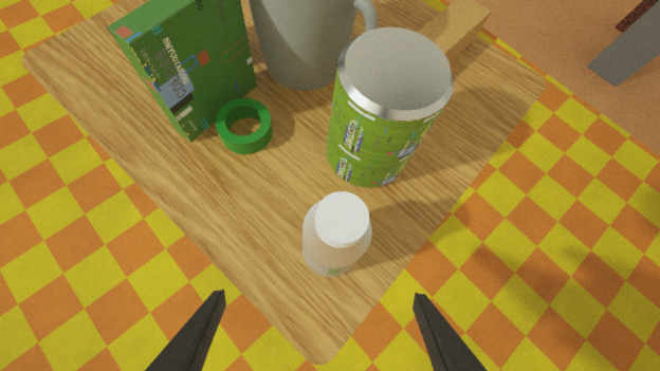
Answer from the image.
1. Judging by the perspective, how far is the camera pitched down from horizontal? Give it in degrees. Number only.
66
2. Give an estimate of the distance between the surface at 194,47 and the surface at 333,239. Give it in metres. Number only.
0.170
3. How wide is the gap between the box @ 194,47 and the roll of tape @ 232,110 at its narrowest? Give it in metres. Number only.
0.005
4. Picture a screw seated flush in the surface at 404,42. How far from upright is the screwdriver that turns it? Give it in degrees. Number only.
0
